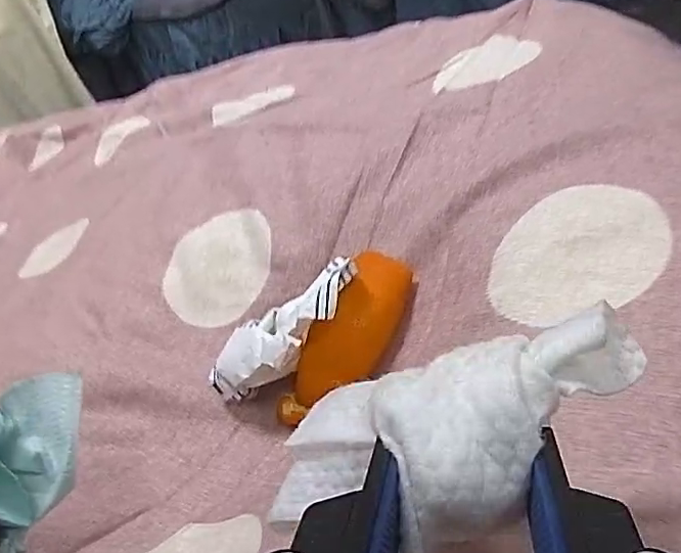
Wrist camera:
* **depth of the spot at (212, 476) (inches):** 10.2
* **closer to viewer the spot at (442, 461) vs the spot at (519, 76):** spot at (442, 461)
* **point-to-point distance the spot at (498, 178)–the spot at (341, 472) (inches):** 6.9
